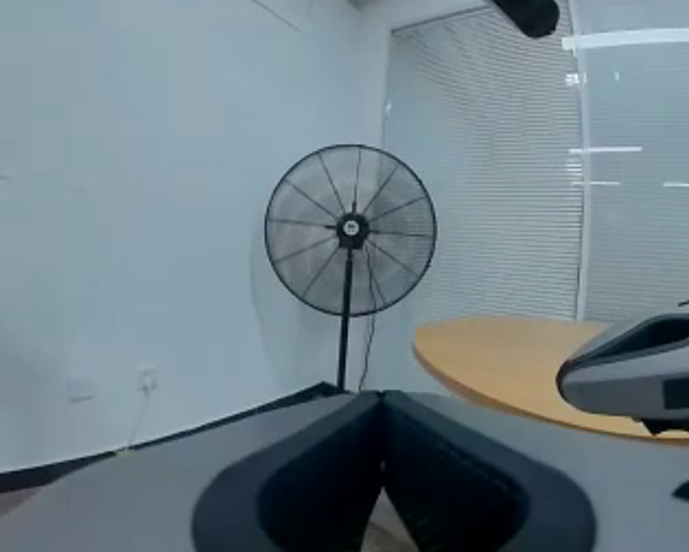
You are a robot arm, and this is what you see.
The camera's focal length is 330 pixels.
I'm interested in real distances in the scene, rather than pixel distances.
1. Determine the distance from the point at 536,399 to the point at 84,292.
4.6 feet
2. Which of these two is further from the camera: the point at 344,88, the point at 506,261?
the point at 344,88
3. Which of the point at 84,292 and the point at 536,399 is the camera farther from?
the point at 84,292
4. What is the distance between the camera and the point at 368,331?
6.5 feet
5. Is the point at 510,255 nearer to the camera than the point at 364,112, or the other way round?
the point at 510,255
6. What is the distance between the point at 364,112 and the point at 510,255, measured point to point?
4.1 feet
